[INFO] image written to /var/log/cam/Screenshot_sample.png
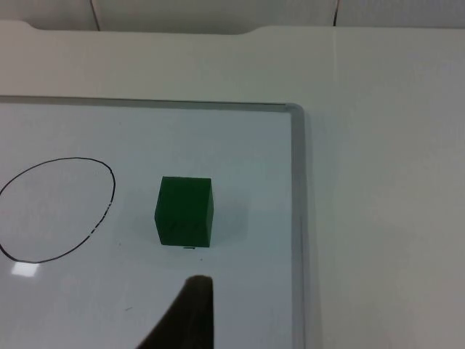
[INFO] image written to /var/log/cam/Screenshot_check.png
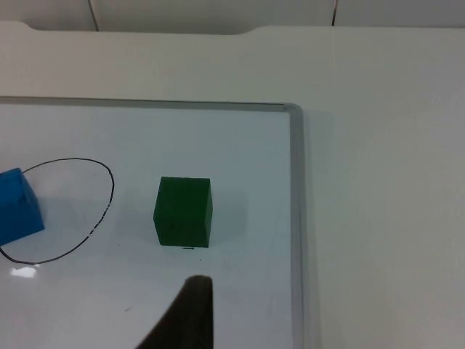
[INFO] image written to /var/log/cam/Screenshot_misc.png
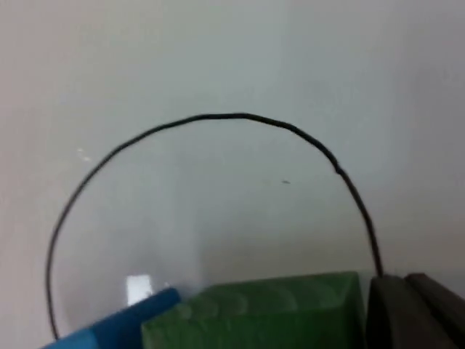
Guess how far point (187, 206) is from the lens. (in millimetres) 157
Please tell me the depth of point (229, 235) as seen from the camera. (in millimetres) 151
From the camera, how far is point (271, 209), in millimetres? 147
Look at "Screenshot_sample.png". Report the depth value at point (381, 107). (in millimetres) 568
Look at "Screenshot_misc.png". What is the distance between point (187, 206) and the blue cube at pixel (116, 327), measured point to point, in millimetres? 49
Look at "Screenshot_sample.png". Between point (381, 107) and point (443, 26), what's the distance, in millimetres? 250
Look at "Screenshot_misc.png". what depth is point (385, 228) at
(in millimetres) 136
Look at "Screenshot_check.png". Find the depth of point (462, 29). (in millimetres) 682
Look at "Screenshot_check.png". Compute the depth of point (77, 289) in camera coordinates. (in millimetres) 408
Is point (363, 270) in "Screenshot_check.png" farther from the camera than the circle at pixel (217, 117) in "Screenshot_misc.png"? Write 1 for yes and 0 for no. 1
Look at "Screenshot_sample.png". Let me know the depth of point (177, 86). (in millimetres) 609
